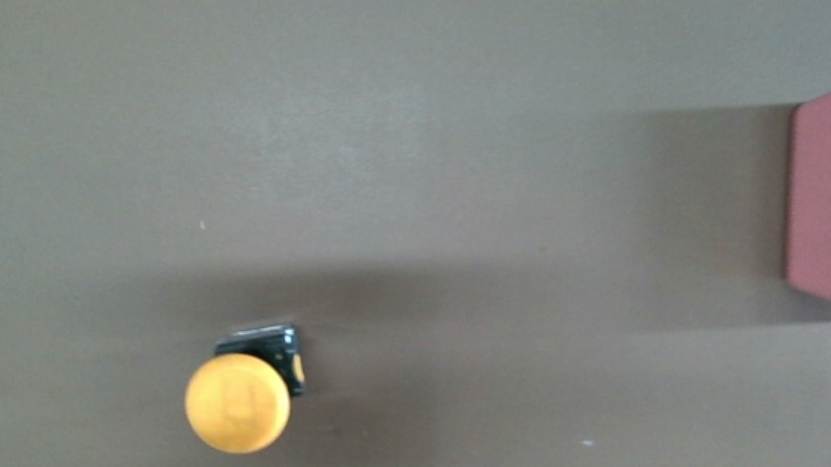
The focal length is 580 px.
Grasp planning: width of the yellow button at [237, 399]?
39 millimeters
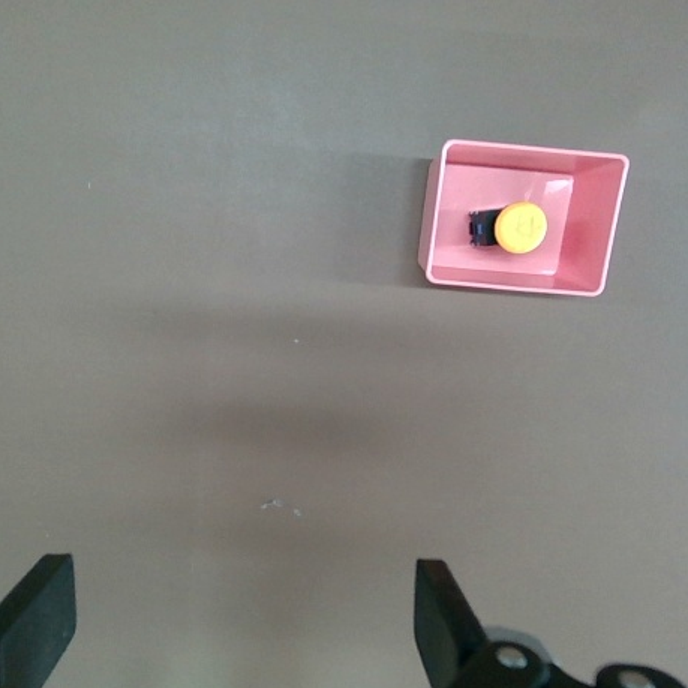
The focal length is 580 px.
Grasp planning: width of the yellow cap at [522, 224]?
39 millimeters
